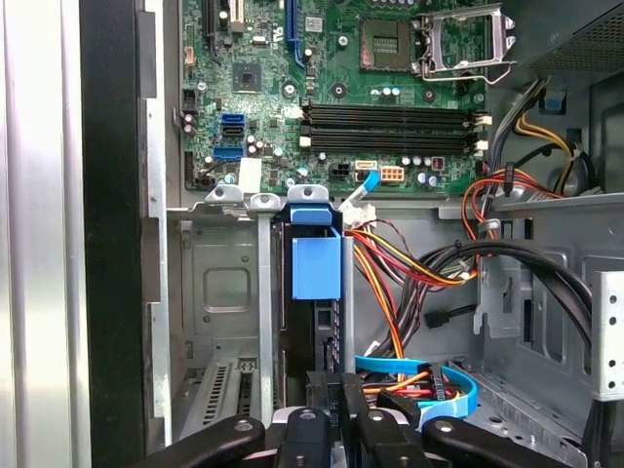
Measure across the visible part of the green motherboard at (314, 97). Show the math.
Actual size: about 24.0 cm
Edge pixels: (182, 97), (485, 97)
Apparent size = 485 - 182 = 303 px
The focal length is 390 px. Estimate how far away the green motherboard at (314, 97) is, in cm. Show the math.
Depth = focal length * actual size / apparent size = 390 * 24.0 / 303 = 30.9 cm
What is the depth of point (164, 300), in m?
0.146
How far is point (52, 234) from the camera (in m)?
0.296
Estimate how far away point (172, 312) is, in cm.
26.0
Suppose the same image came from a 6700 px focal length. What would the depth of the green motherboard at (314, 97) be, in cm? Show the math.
Depth = focal length * actual size / apparent size = 6700 * 24.0 / 303 = 530.7 cm
